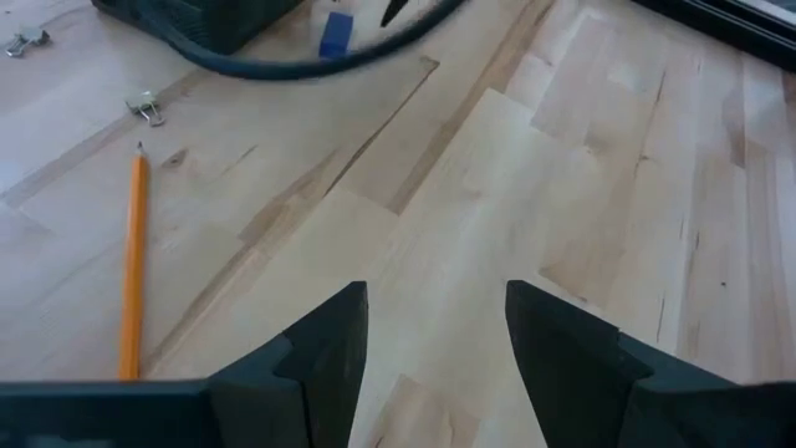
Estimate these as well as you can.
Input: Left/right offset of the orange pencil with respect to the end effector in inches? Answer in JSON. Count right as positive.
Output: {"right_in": -5.7}
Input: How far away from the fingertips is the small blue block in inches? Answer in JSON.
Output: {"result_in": 11.2}
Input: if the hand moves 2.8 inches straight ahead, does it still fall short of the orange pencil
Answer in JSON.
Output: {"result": true}
